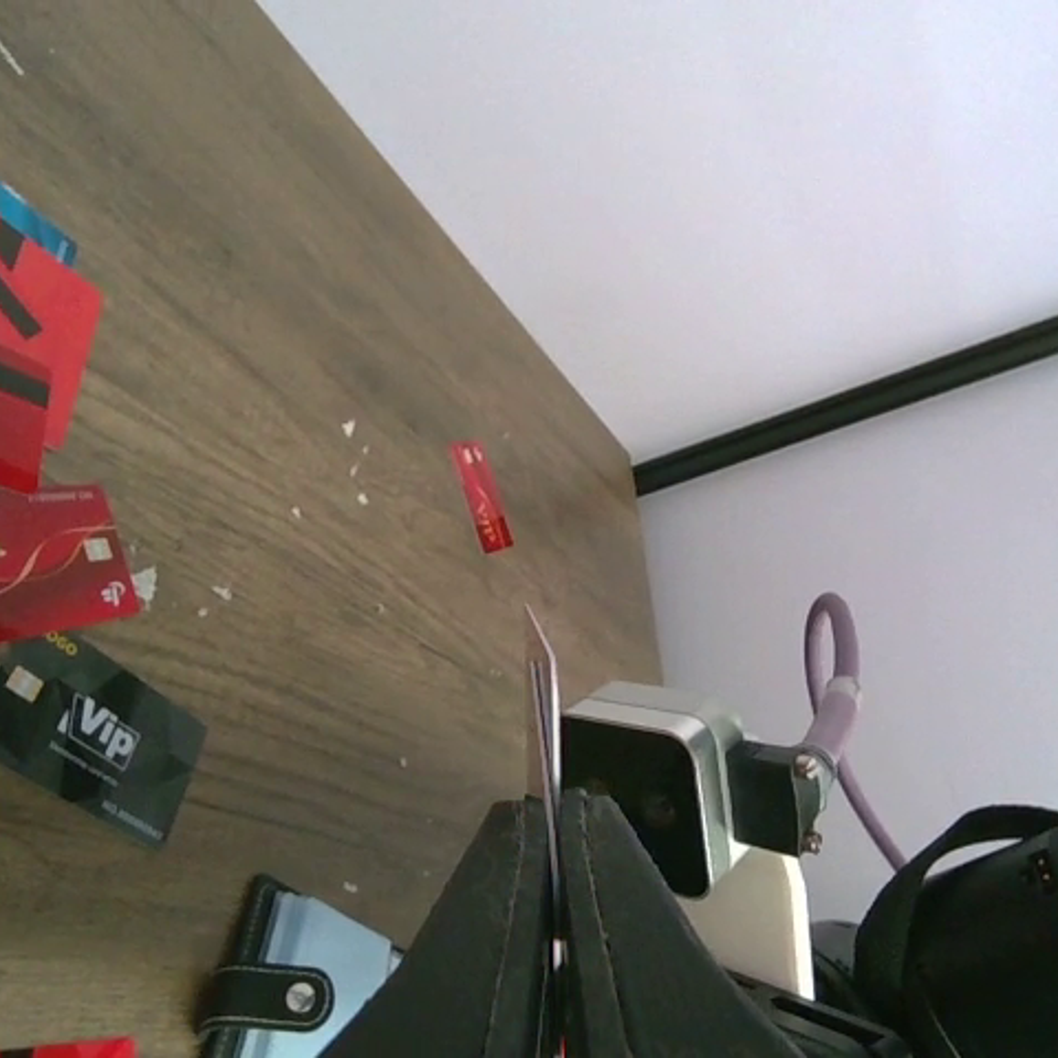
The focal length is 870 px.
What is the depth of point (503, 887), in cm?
7.1
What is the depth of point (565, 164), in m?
0.710
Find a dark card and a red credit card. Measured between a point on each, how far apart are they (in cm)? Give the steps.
Dark card: at (67, 717), depth ≈ 29.8 cm
Red credit card: at (18, 567), depth ≈ 29.9 cm
Offset in the image plane ≈ 5.5 cm
Depth offset = 29.9 - 29.8 = 0.1 cm
Total distance = √(offset in the image plane² + depth offset²) = √(5.5² + 0.1²) = 5.5 cm
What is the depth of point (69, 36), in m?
0.404
